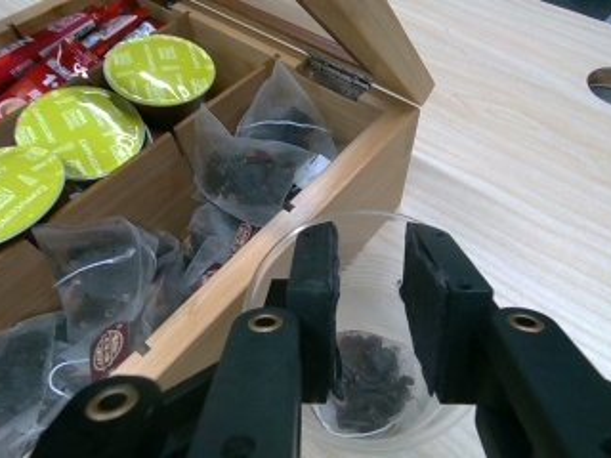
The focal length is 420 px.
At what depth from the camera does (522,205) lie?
245 millimetres

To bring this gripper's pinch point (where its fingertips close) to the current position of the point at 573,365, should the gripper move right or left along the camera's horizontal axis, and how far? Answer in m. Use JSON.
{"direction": "right", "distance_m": 0.022}

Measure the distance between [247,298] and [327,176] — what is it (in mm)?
59

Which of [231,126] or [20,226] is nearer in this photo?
[20,226]

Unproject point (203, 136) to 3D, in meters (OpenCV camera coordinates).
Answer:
(-0.044, -0.040, 0.183)

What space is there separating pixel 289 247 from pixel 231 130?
87 mm

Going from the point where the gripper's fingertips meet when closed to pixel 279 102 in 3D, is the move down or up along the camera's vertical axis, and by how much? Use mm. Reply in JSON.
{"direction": "up", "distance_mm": 66}

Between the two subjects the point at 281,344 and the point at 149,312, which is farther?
the point at 149,312

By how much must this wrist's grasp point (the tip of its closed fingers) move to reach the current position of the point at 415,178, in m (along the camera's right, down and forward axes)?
(0.054, -0.039, 0.150)

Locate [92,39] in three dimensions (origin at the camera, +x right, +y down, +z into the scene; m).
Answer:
(-0.115, -0.103, 0.232)

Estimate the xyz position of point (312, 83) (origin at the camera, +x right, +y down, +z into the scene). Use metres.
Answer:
(0.004, -0.072, 0.205)

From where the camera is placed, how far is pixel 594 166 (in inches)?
10.17

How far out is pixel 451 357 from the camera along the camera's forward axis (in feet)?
0.248

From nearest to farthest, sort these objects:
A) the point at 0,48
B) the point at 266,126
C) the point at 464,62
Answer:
the point at 266,126
the point at 0,48
the point at 464,62

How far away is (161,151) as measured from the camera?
187mm

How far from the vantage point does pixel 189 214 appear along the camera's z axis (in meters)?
0.224

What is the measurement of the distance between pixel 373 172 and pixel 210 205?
7.5 cm

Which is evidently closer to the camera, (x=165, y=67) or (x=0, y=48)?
(x=165, y=67)

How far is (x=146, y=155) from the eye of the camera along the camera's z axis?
0.182 m

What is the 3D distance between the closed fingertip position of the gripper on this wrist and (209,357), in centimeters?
6.8

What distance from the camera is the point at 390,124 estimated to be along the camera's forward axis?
182 millimetres

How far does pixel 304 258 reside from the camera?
0.274 feet

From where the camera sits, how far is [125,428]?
0.054 metres

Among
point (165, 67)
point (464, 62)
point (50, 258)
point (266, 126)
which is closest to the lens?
point (50, 258)

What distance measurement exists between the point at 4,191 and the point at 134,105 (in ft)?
0.232

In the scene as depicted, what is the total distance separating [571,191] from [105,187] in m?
0.259

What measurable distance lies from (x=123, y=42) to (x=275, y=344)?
8.35 inches
